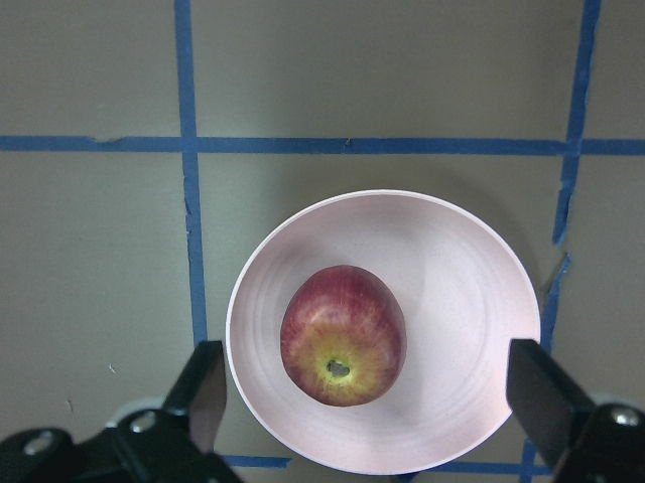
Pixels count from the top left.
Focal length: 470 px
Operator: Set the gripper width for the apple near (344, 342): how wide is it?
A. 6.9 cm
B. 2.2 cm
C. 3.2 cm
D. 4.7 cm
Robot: A
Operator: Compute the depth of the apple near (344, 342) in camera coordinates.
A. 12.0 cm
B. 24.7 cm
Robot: B
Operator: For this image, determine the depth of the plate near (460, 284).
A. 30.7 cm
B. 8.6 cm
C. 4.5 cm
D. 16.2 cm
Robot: A
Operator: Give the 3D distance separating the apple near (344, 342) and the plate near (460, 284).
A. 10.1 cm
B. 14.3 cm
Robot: A
